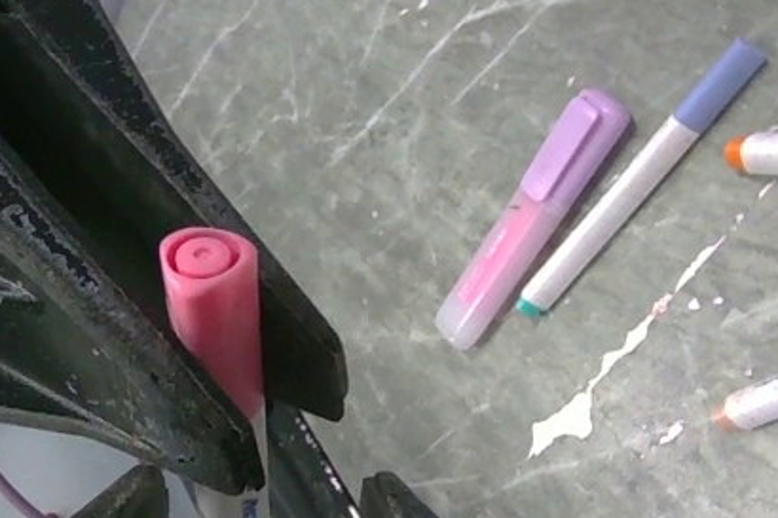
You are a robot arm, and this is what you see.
Q1. Tell me the distance from the viewpoint to the blue pen cap @ 697,112. No need to be exact. Don't use digits.
A1. two hundred eighty-one millimetres

Q2. What's the spatial distance between the pink-capped pen @ 585,135 and the pink cap @ 205,255? No need to be exact. Don't use digits.
A2. two hundred forty-five millimetres

Q3. Please tell me how long the pink cap @ 205,255 is. No need to be exact. Don't use digits.
A3. twenty-one millimetres

